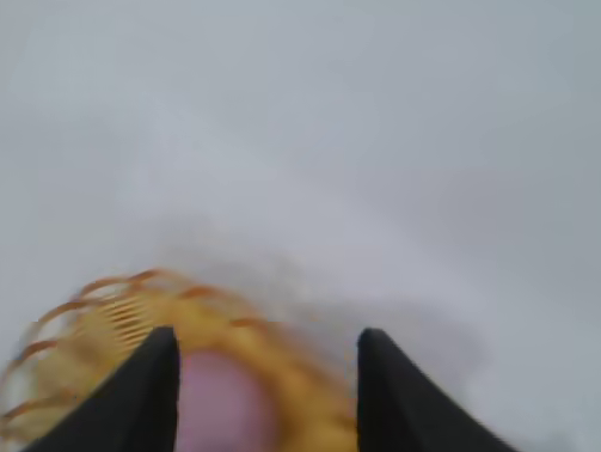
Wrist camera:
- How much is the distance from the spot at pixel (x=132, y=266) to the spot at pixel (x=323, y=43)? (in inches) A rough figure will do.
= 6
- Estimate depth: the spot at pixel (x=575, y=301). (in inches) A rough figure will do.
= 11
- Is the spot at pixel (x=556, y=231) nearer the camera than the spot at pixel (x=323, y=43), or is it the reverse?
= spot at pixel (x=556, y=231)
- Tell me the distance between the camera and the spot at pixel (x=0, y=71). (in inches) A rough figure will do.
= 15
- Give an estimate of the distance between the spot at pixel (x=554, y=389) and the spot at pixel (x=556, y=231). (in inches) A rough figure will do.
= 3
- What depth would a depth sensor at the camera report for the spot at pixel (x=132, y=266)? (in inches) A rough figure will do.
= 13
